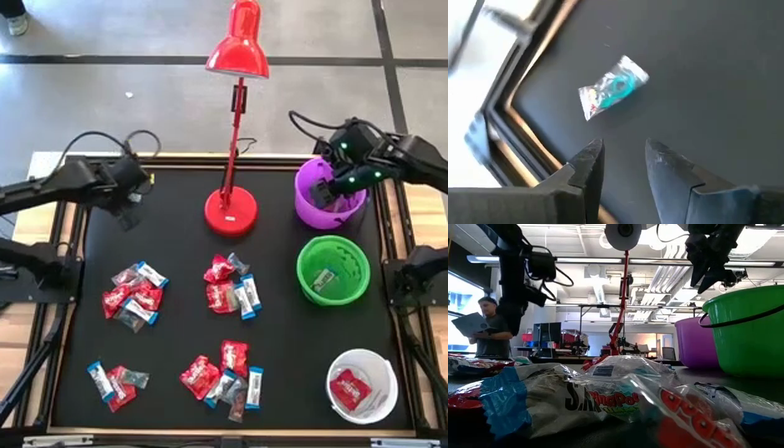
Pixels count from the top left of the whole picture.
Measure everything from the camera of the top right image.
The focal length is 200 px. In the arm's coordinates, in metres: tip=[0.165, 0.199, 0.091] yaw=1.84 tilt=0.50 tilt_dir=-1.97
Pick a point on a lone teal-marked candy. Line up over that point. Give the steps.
Lone teal-marked candy: pixel (613, 93)
Going straight down, the gripper lands at: (659, 127)
Error right in the picture ≈ -0.043 m
Error up in the picture ≈ 0.035 m
Picture right, in the arm's axes = (cos(yaw), sin(yaw)) = (cos(1.84), sin(1.84)) = (-0.266, 0.964)
Picture up, in the arm's axes = (-sin(yaw), cos(yaw)) = (-0.964, -0.266)
Move = error right × picture right + error up × picture up = -0.043 × (-0.266, 0.964) + 0.035 × (-0.964, -0.266) = (-0.022, -0.051) m
Target = tip + move = (0.165, 0.199) + (-0.022, -0.051) = (0.143, 0.148) m
Length of the move = √((-0.022)² + (-0.051)²) = 0.056 m
Lined up already (within 0.02 m)? 0.056 ≥ 0.02, so no
